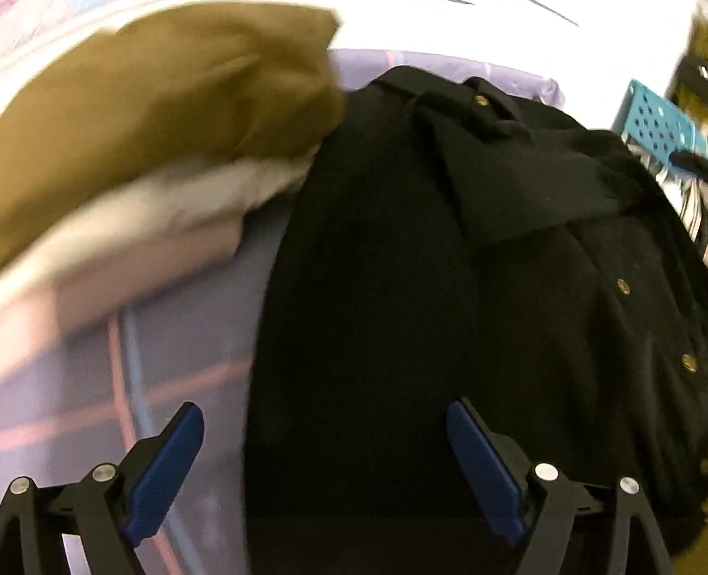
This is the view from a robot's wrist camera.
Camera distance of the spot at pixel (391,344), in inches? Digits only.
5.3
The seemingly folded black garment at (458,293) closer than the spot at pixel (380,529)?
Nope
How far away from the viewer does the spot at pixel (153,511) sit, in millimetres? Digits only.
57
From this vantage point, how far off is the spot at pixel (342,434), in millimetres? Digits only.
114
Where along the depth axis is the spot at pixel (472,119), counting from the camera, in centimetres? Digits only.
21.1
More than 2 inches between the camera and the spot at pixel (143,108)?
Yep
